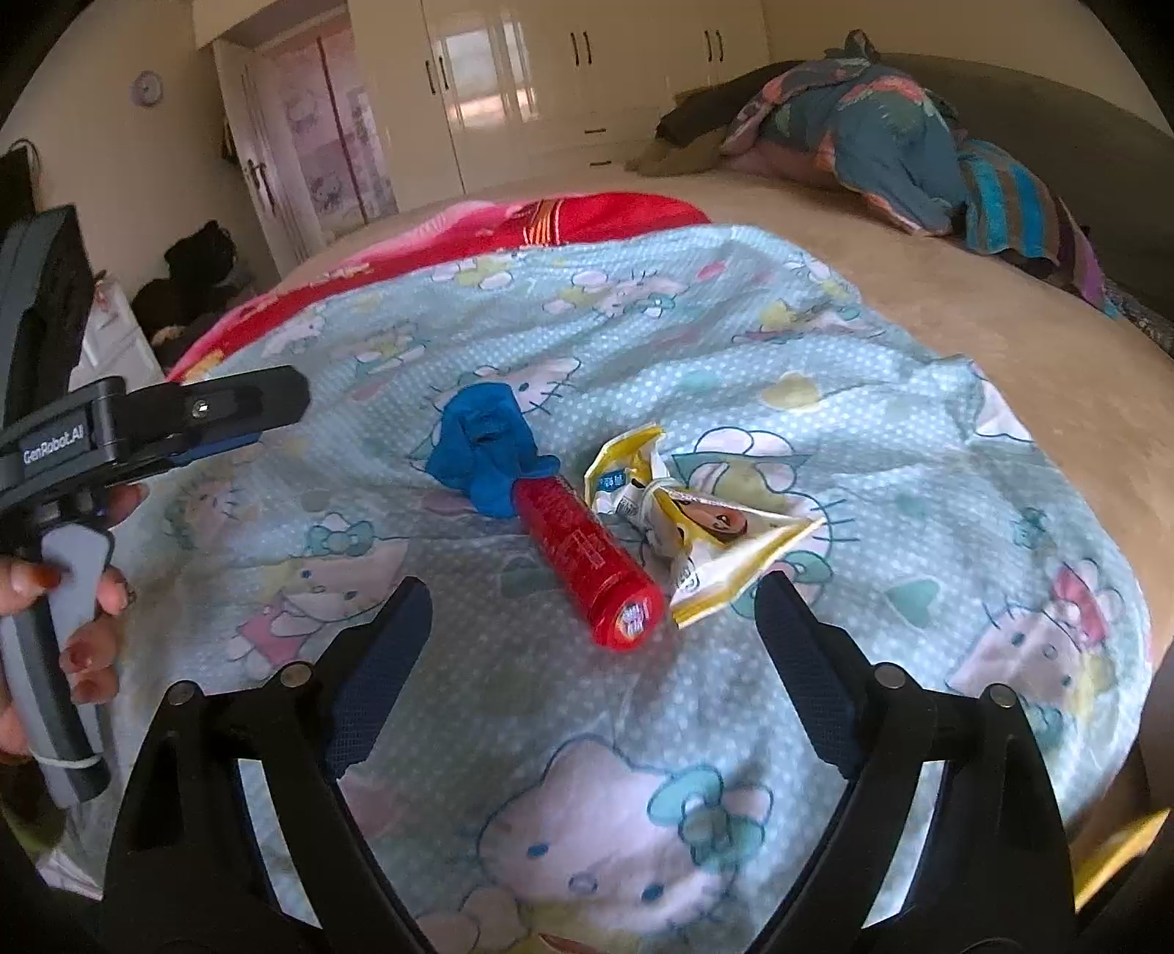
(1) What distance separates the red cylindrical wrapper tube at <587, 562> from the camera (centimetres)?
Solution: 16.6 cm.
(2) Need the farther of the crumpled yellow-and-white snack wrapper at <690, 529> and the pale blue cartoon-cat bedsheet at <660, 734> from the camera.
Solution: The crumpled yellow-and-white snack wrapper.
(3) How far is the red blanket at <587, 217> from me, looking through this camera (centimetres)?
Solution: 53.9 cm.
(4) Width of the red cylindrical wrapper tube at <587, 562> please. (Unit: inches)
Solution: 1.1 in.
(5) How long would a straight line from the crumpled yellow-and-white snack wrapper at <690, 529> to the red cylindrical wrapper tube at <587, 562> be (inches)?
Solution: 1.8 in.
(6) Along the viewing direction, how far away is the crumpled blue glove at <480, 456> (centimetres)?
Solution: 20.8 cm.
